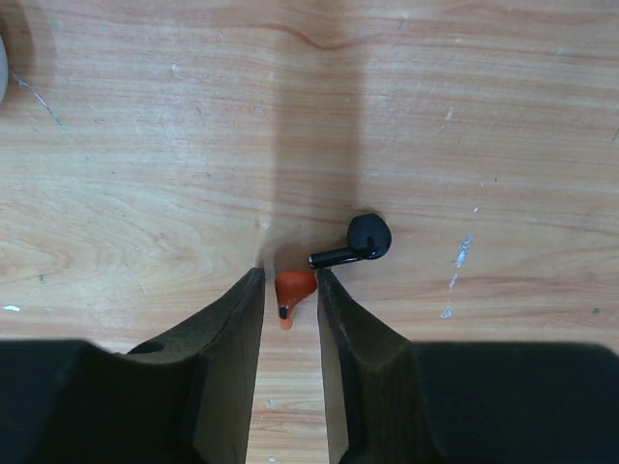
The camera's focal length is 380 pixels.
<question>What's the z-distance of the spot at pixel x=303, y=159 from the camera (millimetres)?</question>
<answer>It's about 127 mm away.</answer>
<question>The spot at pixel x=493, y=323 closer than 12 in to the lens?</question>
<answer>yes</answer>
